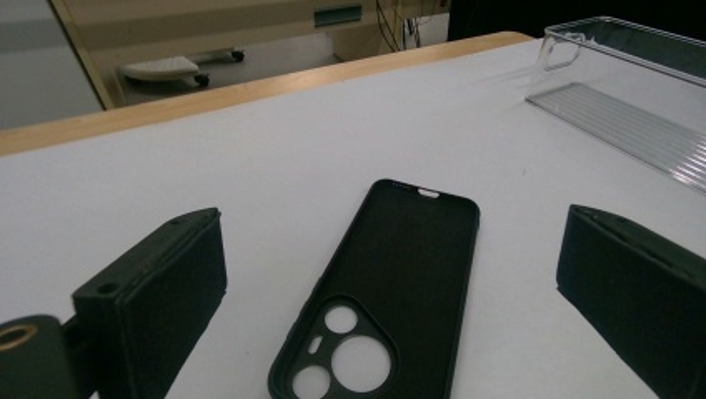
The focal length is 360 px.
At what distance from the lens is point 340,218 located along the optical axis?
9.97 inches

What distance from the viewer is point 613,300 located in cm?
7.9

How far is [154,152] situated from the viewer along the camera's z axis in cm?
31.1

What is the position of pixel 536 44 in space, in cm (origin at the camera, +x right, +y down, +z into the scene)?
(26.5, -22.6, 52.0)

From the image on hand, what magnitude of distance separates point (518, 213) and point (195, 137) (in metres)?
0.280

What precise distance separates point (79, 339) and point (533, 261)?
23.1 cm

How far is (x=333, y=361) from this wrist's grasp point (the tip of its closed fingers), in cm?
10.0

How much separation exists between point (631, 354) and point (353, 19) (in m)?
1.624

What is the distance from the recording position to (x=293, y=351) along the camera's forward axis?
0.179 meters

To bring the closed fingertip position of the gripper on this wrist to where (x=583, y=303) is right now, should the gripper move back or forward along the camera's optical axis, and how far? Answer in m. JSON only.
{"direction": "back", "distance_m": 0.025}

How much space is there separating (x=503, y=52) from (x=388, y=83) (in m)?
0.198

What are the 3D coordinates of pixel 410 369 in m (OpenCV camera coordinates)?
(0.027, 0.083, 0.174)

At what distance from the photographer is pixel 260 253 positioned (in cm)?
22.9

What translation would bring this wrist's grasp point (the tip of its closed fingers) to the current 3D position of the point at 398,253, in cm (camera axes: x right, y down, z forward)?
(1.9, 2.6, 11.4)

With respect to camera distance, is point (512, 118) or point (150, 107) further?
point (150, 107)

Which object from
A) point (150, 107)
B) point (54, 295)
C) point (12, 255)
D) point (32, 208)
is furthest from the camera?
point (150, 107)

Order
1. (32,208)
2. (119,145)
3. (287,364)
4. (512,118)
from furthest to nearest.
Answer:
(512,118) > (119,145) > (32,208) > (287,364)

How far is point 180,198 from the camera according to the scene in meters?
0.267

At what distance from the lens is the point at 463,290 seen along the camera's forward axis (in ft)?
0.680

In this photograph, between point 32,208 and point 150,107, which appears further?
point 150,107

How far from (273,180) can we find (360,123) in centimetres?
11.1

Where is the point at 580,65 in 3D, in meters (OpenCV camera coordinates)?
(0.205, -0.121, 0.325)

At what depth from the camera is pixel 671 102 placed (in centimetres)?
27.6

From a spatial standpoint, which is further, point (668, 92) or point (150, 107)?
point (150, 107)

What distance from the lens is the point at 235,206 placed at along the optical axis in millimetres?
261

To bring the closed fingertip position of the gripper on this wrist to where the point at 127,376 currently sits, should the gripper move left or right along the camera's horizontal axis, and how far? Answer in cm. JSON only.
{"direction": "left", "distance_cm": 4.6}

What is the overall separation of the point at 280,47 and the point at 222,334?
229.0cm
